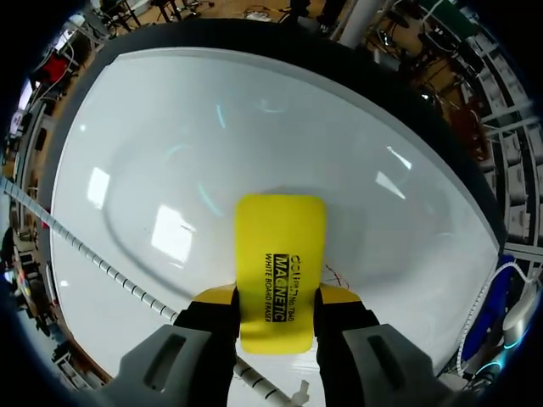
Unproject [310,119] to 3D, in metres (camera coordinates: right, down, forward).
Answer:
(0.025, -0.066, 0.120)

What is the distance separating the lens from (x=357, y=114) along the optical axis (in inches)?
4.77

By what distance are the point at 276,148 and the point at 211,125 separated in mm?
52

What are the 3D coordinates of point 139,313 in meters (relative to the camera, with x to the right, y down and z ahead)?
(-0.133, 0.103, 0.112)

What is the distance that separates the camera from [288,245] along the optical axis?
88 mm

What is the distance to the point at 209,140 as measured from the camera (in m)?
0.12

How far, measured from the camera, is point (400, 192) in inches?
4.84

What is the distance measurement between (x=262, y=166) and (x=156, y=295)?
5.45 inches

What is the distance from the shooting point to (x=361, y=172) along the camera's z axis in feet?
0.40

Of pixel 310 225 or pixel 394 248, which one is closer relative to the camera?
pixel 310 225

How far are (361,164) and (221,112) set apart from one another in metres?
0.11

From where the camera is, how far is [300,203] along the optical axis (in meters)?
0.09

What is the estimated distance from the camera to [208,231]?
117 mm

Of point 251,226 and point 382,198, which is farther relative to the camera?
point 382,198

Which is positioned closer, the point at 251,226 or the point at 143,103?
the point at 251,226

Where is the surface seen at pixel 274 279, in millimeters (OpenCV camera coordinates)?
(-1, 37, 86)

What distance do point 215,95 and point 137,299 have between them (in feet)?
0.64

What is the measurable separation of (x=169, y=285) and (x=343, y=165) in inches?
6.41

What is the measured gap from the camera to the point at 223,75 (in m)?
0.12

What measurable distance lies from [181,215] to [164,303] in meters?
0.08

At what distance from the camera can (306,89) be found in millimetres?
119
